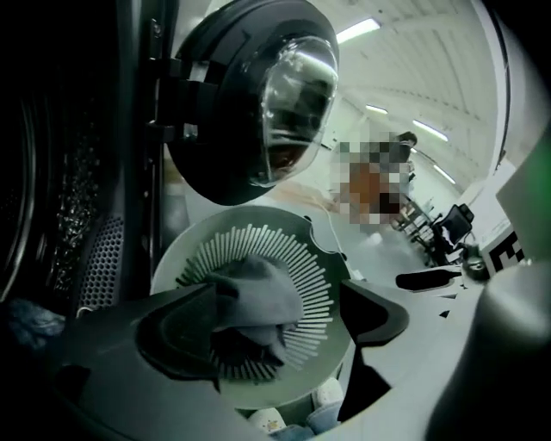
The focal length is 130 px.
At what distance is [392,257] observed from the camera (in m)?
0.927

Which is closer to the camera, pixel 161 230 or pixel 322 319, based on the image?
pixel 161 230

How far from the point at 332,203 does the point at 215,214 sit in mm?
1369

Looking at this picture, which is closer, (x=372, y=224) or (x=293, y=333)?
(x=293, y=333)

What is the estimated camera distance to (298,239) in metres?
0.344

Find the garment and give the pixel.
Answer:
[257,288]

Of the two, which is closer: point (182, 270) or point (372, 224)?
point (182, 270)

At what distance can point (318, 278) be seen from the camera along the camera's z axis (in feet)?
1.050

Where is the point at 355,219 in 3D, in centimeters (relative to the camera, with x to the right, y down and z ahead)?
(71.6, -0.7, 111.9)

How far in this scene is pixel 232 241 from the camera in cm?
32.1

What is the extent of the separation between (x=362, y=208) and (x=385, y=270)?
546 mm

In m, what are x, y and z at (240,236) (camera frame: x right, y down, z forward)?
(-0.100, 0.042, 0.324)

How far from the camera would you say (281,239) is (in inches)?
14.06

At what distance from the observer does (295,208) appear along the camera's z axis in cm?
83.3

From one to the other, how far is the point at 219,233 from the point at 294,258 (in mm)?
225

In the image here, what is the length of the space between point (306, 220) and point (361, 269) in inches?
24.89

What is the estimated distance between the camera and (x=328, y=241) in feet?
2.410

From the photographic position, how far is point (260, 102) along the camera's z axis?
11.8cm
